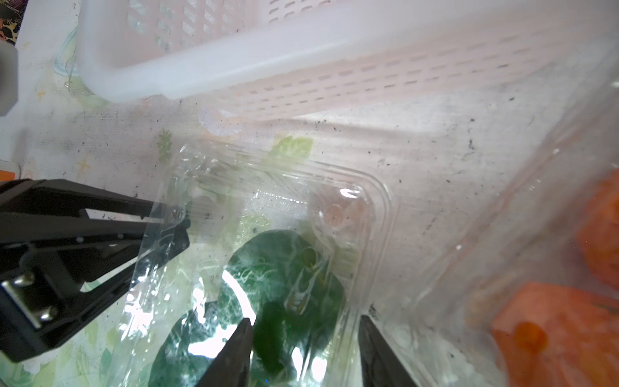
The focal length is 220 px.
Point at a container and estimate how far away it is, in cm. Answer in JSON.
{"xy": [276, 58], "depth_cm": 7.6}
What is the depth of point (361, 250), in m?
0.15
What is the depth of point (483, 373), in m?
0.12
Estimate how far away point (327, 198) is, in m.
0.16
